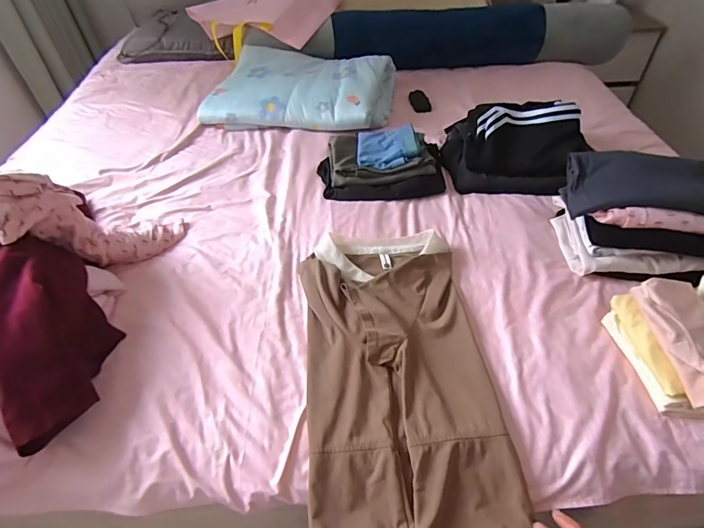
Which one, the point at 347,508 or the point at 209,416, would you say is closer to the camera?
the point at 347,508

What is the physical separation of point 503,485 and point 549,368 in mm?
193

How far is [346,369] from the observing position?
630 millimetres

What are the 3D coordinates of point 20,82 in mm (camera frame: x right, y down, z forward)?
(-1364, -748, 1702)

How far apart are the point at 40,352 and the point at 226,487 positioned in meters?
0.316

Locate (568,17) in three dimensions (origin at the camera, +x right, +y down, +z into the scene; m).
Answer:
(0.752, -0.855, 1.434)

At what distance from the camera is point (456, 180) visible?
96.6 centimetres

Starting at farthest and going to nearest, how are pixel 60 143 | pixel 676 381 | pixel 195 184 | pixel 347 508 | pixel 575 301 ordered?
1. pixel 60 143
2. pixel 195 184
3. pixel 575 301
4. pixel 676 381
5. pixel 347 508

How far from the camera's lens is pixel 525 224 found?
0.854m

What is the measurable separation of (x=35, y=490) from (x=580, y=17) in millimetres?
1886

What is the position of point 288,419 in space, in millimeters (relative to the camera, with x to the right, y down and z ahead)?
(-91, 224, 594)

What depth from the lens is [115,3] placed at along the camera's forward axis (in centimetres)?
202.5

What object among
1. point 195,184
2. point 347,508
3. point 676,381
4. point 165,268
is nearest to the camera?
point 347,508

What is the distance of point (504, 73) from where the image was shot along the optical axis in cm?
140.3

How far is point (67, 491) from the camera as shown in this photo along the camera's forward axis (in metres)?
0.573

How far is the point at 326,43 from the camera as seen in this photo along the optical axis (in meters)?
1.387

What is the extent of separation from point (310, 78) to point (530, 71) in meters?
0.738

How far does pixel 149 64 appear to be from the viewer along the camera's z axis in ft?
5.213

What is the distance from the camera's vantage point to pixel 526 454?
55.3 centimetres

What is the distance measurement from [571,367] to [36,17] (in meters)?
2.210

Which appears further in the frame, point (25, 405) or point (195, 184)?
point (195, 184)

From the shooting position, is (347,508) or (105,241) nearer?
(347,508)

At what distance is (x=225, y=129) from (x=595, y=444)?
115.2 cm
